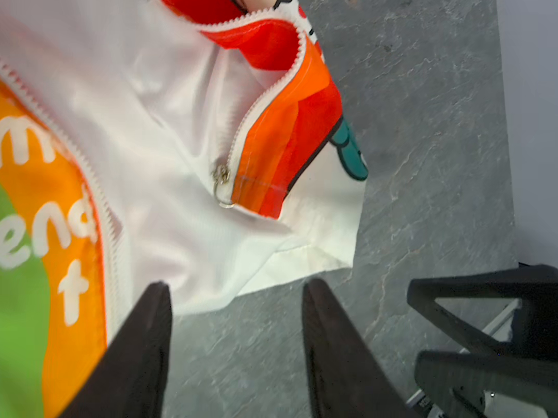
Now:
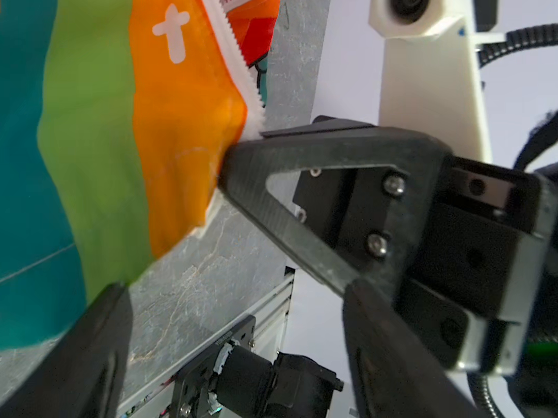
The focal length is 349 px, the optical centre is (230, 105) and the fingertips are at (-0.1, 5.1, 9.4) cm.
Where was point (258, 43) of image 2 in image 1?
[322, 118]
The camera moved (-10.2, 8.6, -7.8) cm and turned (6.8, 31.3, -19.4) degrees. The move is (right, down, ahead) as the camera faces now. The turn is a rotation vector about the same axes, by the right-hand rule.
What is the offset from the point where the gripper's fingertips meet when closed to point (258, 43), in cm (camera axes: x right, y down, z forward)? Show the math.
Match in image 1: (322, 118)
Lens distortion: small
Without the rotation = (322, 118) rotated by (-6.8, -31.3, 19.4) degrees = (112, 158)
Disparity in x = 112 - 258 = -146 px
Pixels from centre = 112 - 230 = -118 px
Depth = (focal length * move right - pixels from centre * move ahead) / disparity = (349 * (-10.2) - (-118) * (-7.8)) / (-146) = (-3559.8 - 920.4) / (-146) = -4480.2 / (-146) = 30.7 cm
Right of the camera: about 2.5 cm
Down from the camera: about -5.1 cm
From the fingertips = (right, down, depth) - fingertips = (2.5, -5.1, 30.7) - (-0.1, 5.1, 9.4) = (2.6, -10.2, 21.3) cm
Between the fingers? no
